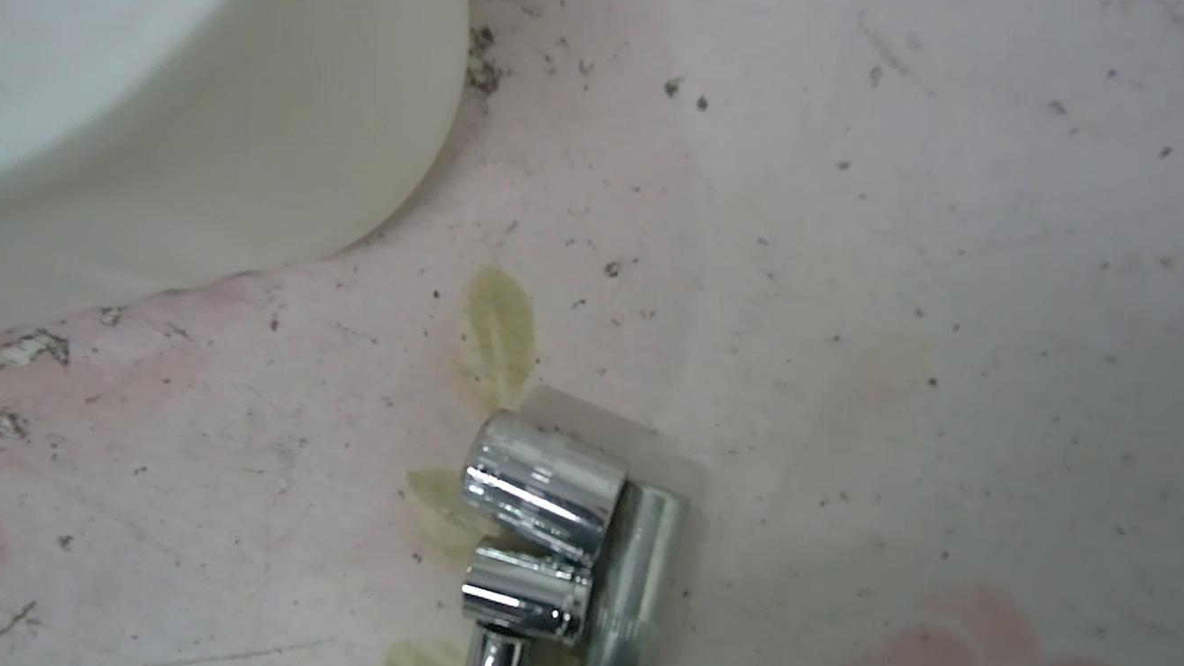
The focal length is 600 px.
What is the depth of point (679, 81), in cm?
11.5
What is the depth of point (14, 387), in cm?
12.7
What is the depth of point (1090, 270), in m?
0.104
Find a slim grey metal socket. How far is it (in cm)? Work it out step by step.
Pixel: (634, 578)
Opposite edges: (587, 625), (651, 643)
Size in pixels = √((651 - 587)² + (643 - 625)²) = 66 px
Real size ≈ 1.1 cm
Depth = focal length · real size / size in pixels = 600 · 1.1 / 66 = 10.0 cm
